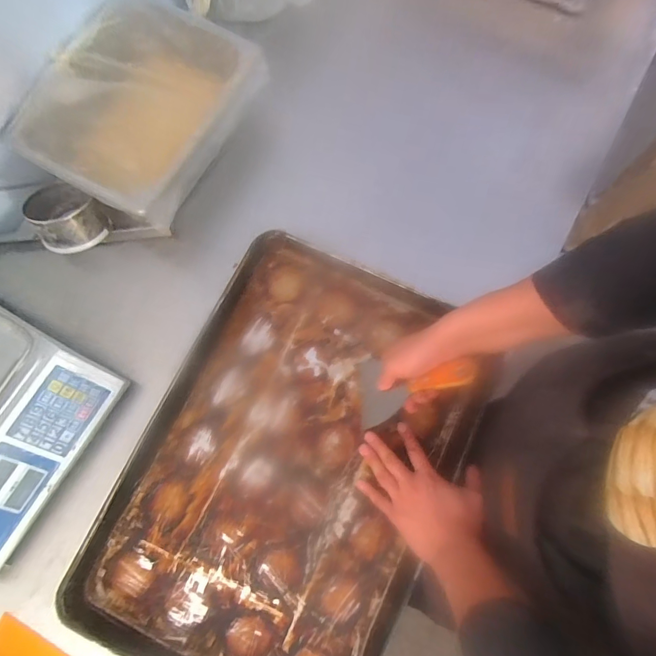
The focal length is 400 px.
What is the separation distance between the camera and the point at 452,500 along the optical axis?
1.594 feet

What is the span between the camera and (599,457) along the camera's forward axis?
0.346m

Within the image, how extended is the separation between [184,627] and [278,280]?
1.677 ft

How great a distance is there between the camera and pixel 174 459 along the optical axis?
57.2cm

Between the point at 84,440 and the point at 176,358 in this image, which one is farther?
the point at 176,358

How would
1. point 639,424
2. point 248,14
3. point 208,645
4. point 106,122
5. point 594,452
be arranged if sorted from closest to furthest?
point 639,424
point 594,452
point 208,645
point 106,122
point 248,14

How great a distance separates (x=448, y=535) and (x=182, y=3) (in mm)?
952

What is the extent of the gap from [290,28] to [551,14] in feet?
1.662

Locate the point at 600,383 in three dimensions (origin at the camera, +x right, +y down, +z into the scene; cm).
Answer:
(25.4, 5.4, 37.9)

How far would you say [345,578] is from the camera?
53.6 cm

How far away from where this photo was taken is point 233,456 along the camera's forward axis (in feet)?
1.856

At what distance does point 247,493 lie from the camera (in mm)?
559

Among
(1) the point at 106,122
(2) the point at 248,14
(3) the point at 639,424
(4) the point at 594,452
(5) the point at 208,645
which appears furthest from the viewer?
(2) the point at 248,14

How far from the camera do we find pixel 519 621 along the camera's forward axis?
314mm

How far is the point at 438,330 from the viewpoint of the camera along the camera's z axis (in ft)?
1.539

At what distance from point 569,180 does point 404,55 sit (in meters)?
0.587

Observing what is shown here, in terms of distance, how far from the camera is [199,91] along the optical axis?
0.663m

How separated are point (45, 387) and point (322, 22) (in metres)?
0.818

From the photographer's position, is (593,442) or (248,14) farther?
(248,14)

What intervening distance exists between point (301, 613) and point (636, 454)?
1.611 ft

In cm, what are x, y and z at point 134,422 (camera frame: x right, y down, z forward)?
(-33.8, 16.8, 68.4)

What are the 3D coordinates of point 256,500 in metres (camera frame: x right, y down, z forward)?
(-0.102, 0.250, 0.558)

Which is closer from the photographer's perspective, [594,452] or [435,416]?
[594,452]
